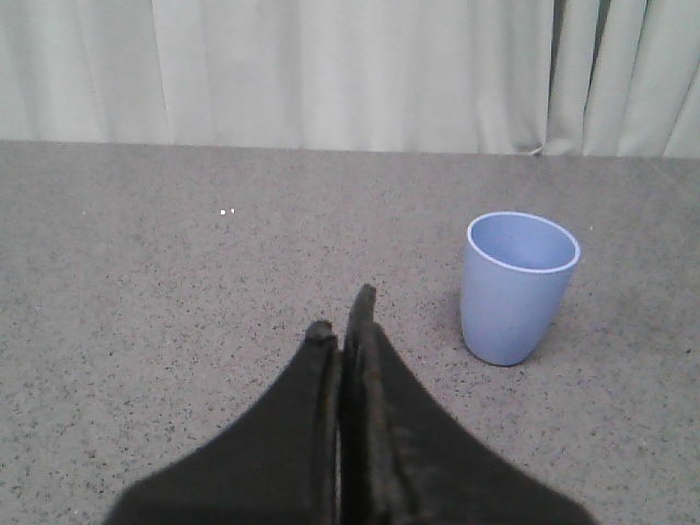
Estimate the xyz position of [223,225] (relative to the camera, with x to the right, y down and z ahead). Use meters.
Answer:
(-0.139, -0.013, 0.584)

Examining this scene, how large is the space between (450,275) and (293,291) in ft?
0.506

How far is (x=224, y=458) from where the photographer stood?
0.221 feet

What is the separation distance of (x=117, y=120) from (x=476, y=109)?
1.600 ft

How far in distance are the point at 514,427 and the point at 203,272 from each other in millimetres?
306

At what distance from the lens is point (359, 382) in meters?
0.099

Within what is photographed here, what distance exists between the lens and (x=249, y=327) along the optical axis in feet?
1.492

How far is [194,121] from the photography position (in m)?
0.735

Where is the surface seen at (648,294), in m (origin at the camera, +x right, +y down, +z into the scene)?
(0.281, 0.053, 0.511)

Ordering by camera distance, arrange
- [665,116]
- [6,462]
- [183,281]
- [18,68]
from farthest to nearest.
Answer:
[665,116] → [18,68] → [183,281] → [6,462]

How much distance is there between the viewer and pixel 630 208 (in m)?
0.650

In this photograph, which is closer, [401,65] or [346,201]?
[346,201]

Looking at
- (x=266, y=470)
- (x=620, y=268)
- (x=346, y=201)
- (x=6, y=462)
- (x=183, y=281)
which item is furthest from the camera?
(x=346, y=201)

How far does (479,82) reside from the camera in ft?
2.334

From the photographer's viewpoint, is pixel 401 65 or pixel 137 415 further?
pixel 401 65

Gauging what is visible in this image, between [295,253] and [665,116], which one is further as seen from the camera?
[665,116]

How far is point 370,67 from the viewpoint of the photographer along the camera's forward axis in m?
0.696

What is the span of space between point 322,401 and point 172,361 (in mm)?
367

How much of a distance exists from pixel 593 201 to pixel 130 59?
1.985ft

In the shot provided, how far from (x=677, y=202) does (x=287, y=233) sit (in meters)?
0.481

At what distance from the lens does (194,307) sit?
472 mm

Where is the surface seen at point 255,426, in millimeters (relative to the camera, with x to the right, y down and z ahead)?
(-14, 27, 77)

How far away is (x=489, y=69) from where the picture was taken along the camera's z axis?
2.300ft
